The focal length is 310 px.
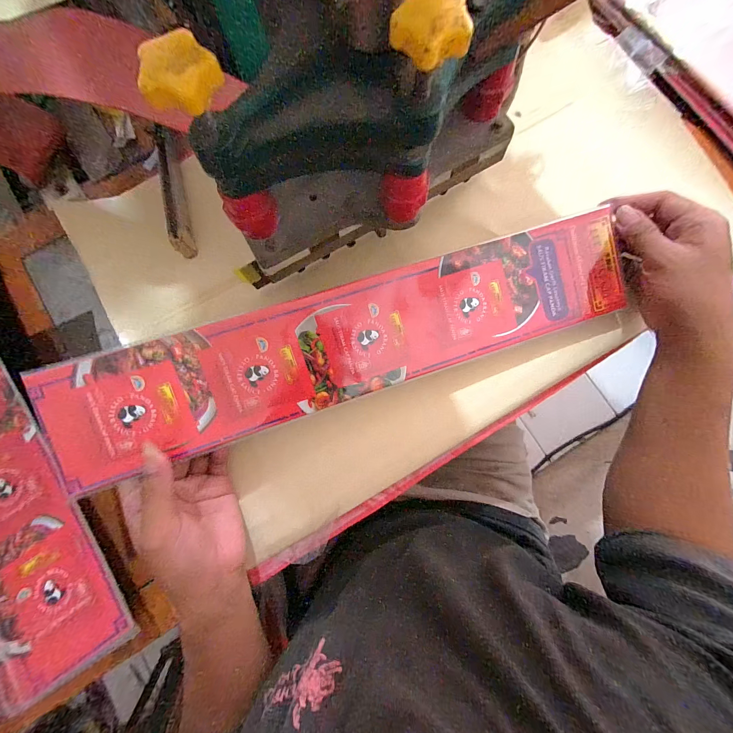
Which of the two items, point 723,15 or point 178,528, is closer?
point 178,528

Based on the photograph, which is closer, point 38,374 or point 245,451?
point 38,374

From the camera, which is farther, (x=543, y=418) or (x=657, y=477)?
(x=543, y=418)

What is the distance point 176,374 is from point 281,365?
3.49 inches

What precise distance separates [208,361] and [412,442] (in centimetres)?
21.6

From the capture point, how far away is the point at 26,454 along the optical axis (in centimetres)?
30.0

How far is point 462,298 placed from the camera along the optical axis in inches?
12.27

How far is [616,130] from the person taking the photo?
379 mm

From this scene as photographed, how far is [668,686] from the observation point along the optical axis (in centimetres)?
16.3

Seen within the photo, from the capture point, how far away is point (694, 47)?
0.392 metres

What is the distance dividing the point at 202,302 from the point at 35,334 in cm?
19.4

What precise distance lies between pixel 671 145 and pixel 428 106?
35.0cm

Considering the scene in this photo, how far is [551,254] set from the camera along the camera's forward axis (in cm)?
31.8

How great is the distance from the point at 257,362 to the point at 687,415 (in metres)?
0.412

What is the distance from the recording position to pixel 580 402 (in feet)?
3.404

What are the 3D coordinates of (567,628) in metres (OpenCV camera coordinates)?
(0.136, 0.178, 0.212)

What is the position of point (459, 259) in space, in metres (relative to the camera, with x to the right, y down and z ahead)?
(0.091, -0.105, 0.306)

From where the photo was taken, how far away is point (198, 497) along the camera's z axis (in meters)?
0.298

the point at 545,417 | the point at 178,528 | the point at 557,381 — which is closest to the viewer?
the point at 178,528

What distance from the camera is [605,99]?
1.248 feet

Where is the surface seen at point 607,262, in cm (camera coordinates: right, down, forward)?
(25.0, -10.9, 32.5)

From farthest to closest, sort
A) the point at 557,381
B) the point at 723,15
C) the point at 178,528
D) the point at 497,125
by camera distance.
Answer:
the point at 723,15 → the point at 557,381 → the point at 497,125 → the point at 178,528

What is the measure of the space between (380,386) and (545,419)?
40.39 inches
